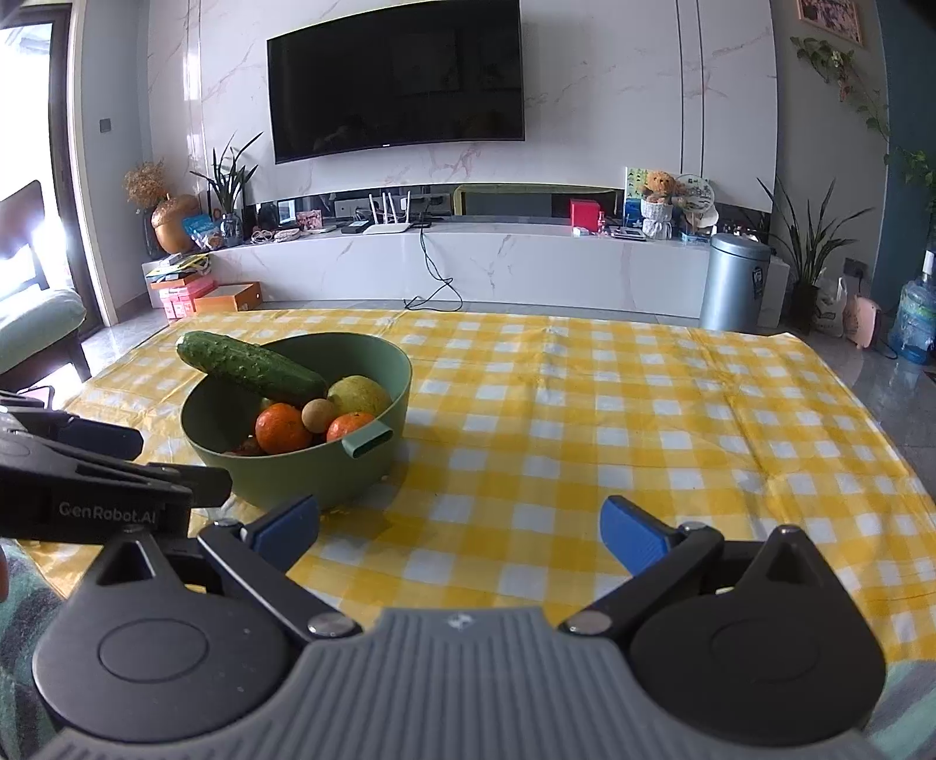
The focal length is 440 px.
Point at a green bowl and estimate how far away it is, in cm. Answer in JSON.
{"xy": [219, 413], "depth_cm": 36.2}
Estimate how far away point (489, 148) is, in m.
1.74
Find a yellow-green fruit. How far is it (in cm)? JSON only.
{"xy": [355, 391], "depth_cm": 35.1}
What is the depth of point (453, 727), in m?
0.04
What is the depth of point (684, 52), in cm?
129.2
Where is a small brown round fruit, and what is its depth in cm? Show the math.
Location: (320, 413)
Edge pixels: (306, 429), (328, 401)
Span in pixels = √((328 - 306)² + (429 - 401)²) = 36 px
True span ≈ 2.7 cm
Depth = focal length · true span / span in pixels = 440 · 2.7 / 36 = 33.0 cm
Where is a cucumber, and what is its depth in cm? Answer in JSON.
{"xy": [261, 370], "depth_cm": 32.8}
